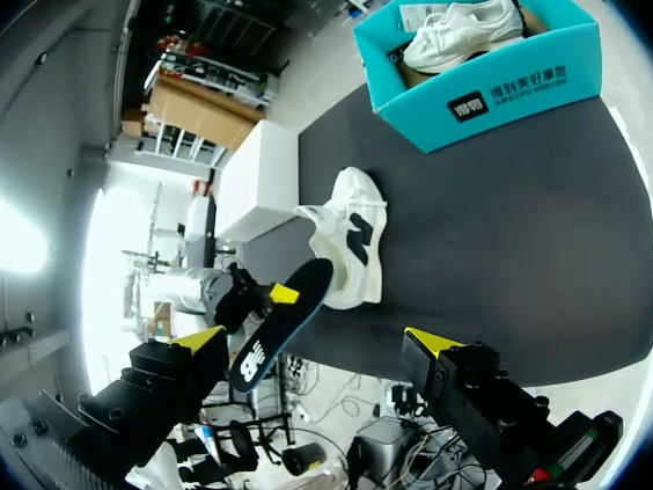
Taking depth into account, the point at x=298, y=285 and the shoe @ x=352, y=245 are 0.12 m apart.
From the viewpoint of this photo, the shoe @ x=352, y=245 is 0.44 m away.
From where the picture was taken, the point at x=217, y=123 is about 3.04 m away.
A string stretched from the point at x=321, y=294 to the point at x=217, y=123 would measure 3.63 m.
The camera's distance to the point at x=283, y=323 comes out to 0.33 m.
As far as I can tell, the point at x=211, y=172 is 4.91 m from the camera.
